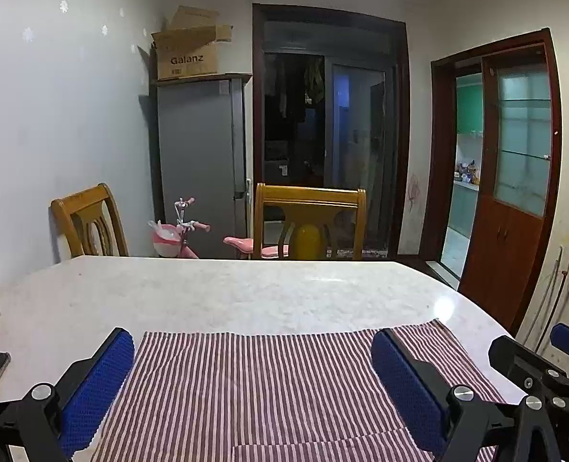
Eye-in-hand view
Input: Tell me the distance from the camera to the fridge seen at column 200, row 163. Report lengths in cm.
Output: 184.2
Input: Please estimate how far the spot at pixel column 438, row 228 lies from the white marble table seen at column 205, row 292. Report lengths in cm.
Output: 292.0
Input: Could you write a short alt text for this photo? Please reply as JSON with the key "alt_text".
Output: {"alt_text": "Robot grippers with blue pads over a pale table with a striped cloth, in a room with wooden chairs and dark-framed doorways"}
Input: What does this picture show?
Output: It shows a home dining area seen from behind black and blue robot grippers, with a striped cloth on a pale table, wooden chairs, a grey fridge and doorways behind.
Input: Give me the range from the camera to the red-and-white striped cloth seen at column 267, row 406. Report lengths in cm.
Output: 35.7
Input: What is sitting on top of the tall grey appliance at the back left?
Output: It is an open brown cardboard box.
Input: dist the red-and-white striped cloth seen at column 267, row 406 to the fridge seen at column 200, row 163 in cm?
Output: 172.0
